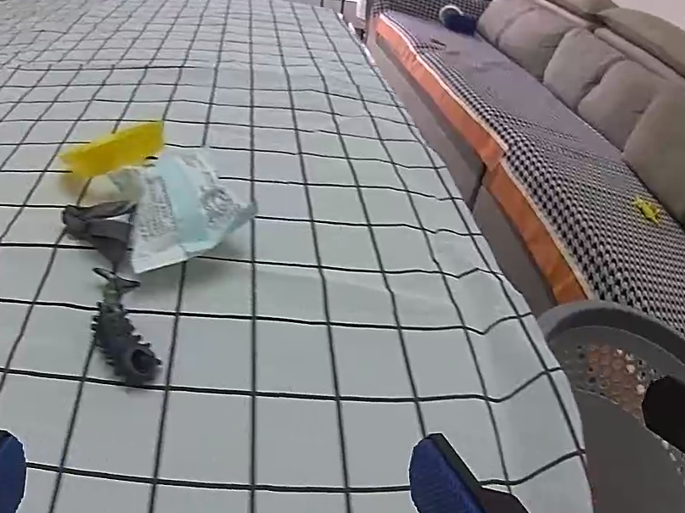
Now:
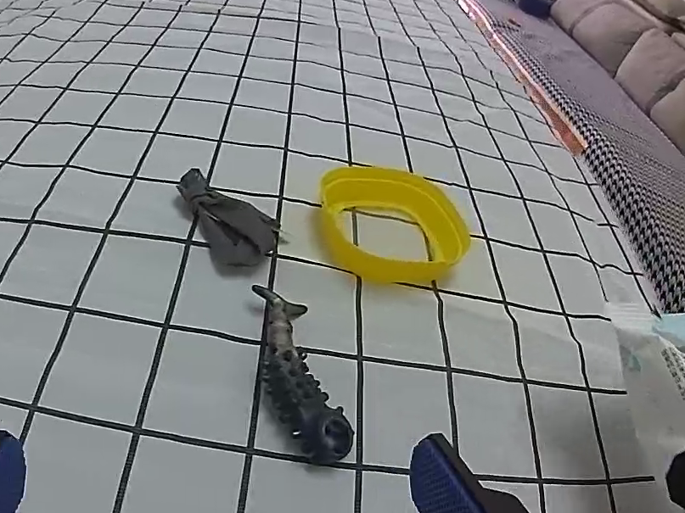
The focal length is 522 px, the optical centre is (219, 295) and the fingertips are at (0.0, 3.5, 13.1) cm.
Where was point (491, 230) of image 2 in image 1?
[326, 214]
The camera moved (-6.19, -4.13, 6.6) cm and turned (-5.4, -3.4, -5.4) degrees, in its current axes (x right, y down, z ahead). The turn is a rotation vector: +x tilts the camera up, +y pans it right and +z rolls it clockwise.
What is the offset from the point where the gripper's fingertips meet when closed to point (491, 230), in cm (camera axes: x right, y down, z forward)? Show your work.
Match in image 1: (326, 214)
Lens distortion: too large to triangulate
Depth ≈ 26.6 cm
Right of the camera ≈ 15.4 cm
Down from the camera ≈ -3.7 cm
Offset = (right, down, depth) - fingertips = (15.4, -3.7, 26.6) - (0.0, 3.5, 13.1) = (15.4, -7.2, 13.5) cm
Between the fingers? no
